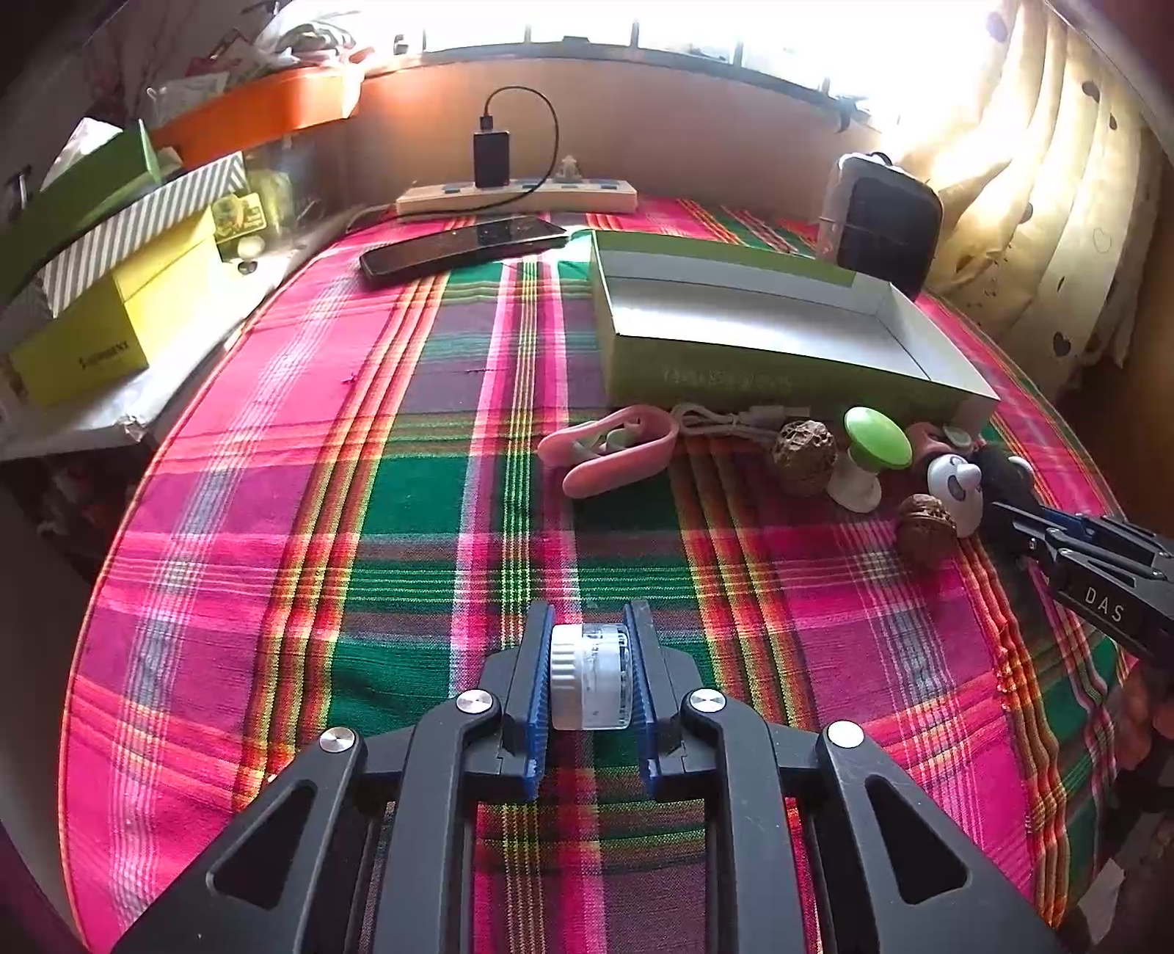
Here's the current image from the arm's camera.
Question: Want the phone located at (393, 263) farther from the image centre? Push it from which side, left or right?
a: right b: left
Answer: a

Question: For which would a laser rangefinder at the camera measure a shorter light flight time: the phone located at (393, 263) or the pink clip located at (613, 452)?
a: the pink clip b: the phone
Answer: a

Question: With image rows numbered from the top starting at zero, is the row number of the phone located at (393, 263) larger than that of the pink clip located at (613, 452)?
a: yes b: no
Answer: b

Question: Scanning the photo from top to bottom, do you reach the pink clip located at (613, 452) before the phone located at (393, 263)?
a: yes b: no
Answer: b

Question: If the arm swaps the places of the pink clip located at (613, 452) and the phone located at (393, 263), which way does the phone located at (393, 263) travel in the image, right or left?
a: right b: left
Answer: a

